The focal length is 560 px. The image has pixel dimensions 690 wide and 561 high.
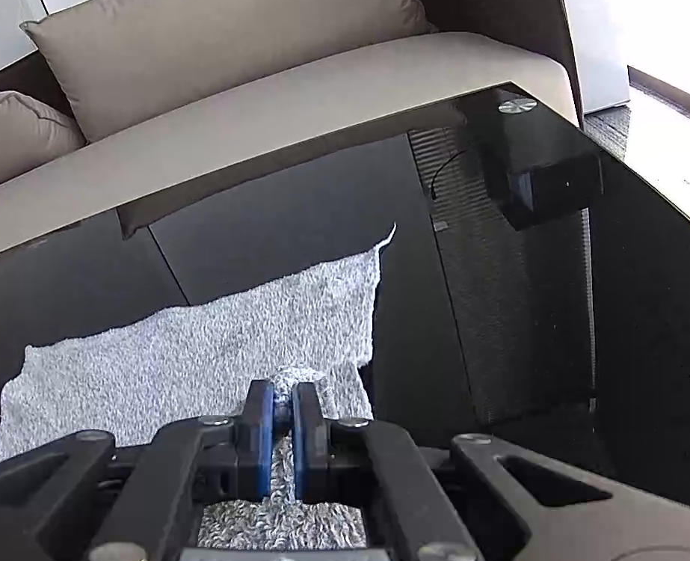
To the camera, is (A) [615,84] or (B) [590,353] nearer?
(B) [590,353]

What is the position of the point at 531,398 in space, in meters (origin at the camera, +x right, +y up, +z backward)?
(0.079, -0.049, -0.223)

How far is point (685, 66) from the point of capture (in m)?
1.296

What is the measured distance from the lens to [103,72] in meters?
1.179

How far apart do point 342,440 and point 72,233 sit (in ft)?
1.938

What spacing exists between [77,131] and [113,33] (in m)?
0.345

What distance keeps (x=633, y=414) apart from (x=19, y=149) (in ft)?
4.566

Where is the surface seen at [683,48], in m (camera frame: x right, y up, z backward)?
(0.965, 0.627, -1.248)

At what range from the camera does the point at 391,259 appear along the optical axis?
0.344 metres

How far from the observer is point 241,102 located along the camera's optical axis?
39.26 inches

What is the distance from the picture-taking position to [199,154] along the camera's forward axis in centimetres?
78.2

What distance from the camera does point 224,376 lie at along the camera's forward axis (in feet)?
0.936

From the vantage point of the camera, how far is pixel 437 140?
484 mm

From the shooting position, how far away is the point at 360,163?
48.9cm

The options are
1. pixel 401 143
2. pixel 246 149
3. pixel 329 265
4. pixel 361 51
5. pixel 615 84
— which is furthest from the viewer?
pixel 615 84

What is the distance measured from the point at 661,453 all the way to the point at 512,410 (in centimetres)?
6.7

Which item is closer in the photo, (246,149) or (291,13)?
(246,149)

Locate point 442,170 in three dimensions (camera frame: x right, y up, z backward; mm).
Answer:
(77, 86, -430)

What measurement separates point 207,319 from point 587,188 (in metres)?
0.264

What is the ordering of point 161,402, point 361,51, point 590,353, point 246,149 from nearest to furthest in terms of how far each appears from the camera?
point 590,353 < point 161,402 < point 246,149 < point 361,51

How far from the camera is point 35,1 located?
1341 mm

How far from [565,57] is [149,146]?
716 millimetres

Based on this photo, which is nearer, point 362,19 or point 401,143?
point 401,143
